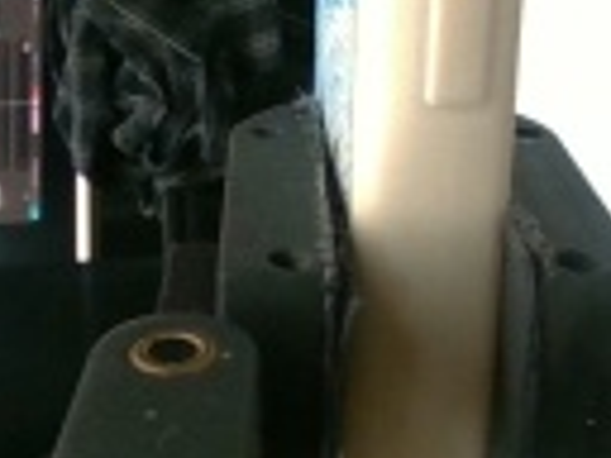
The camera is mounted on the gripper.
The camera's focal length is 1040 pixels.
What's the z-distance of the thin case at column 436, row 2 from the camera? The camera sees the thin case at column 436, row 2 at a depth of 76 mm.
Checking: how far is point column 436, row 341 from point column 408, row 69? Taking depth into account, point column 436, row 341 and point column 408, row 69 are 22 mm apart.
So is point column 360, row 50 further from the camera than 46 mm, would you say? yes
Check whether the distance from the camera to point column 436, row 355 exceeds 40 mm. yes
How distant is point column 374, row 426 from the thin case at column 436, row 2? In the real scene, the thin case at column 436, row 2 and point column 374, row 426 are separated by 35 mm, point to point.
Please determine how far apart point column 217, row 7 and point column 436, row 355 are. The distance separating point column 217, row 7 and point column 436, row 355 is roughly 1011 mm.
